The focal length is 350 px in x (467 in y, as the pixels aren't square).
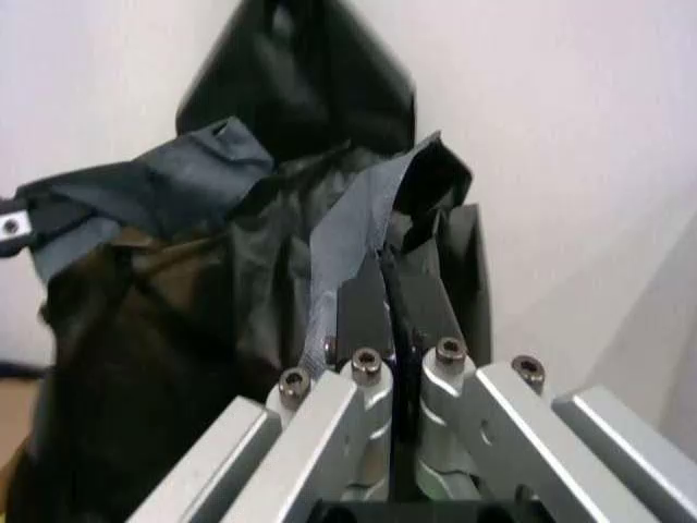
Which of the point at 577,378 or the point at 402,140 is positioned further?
the point at 577,378

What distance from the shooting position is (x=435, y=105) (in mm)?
416

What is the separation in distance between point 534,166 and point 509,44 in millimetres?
107

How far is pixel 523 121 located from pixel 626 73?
10.0 cm

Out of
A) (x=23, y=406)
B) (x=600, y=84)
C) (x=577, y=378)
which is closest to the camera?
(x=600, y=84)

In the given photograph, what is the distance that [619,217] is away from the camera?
408 millimetres

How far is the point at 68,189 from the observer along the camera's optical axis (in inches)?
8.24

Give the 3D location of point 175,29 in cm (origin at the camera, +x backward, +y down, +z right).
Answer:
(-46.0, -23.0, -22.4)

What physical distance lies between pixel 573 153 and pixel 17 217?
492mm

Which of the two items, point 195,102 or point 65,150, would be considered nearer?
point 195,102

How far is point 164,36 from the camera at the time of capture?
0.467m

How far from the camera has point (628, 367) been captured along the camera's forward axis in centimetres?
46.2

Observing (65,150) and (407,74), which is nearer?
(407,74)

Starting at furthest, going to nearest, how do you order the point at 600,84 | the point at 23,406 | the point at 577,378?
the point at 23,406 > the point at 577,378 > the point at 600,84

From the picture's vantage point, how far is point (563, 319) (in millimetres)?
462

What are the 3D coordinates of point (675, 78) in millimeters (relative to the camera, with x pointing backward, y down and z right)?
(-356, -140, 334)

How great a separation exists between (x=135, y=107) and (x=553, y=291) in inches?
24.02

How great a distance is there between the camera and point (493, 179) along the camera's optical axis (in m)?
0.427

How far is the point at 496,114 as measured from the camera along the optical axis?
15.91 inches

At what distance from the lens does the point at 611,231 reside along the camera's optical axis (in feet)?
1.358

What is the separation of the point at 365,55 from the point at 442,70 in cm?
9.5

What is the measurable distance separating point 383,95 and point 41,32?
20.13 inches

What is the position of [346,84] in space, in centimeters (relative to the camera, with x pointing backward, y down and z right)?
(-38.6, -14.7, 0.1)
